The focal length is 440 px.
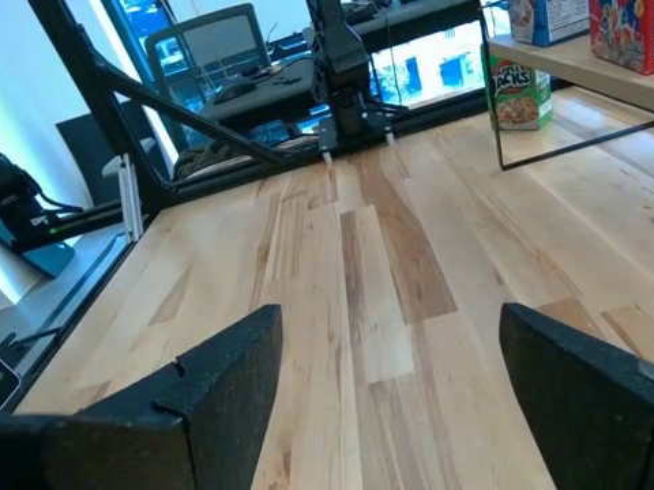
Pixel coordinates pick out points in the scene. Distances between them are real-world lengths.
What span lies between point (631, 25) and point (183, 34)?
1.792 metres

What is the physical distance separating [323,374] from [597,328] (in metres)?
0.192

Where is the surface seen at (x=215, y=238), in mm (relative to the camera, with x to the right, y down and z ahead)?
(-150, -8, 610)

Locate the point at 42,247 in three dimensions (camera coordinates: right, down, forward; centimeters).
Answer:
(-52.1, 0.4, 83.9)

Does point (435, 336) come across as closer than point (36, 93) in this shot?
Yes

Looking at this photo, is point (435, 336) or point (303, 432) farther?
point (435, 336)

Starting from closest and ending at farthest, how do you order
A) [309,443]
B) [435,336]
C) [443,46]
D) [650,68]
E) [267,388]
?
[267,388] < [650,68] < [309,443] < [435,336] < [443,46]

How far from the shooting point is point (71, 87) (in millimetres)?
3485

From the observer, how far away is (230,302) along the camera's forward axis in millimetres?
456

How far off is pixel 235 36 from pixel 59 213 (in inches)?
45.39

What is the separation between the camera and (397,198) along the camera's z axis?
1.777 feet

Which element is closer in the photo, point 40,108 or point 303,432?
point 303,432

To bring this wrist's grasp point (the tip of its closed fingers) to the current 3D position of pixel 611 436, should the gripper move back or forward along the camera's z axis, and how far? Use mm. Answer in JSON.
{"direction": "back", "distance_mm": 45}

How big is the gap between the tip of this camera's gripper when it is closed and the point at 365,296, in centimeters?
28.6

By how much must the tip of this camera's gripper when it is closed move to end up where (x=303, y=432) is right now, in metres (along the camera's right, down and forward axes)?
(-0.033, 0.104, 0.182)

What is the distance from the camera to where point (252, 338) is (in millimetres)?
85

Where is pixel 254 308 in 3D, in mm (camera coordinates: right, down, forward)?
(-70, 62, 435)

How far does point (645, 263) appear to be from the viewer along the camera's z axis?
0.315 m

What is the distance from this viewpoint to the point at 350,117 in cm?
71.9

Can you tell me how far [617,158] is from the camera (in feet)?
1.485

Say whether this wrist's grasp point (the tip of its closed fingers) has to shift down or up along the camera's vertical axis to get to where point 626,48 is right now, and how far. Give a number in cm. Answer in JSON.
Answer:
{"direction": "up", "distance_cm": 13.4}

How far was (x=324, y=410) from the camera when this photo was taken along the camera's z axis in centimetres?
29.9

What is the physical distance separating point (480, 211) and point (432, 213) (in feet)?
0.172

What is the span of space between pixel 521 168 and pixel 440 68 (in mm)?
718

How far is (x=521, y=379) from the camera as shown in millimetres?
91

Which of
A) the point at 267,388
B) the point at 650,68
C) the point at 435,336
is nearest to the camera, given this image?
the point at 267,388

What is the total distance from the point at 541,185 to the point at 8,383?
560mm
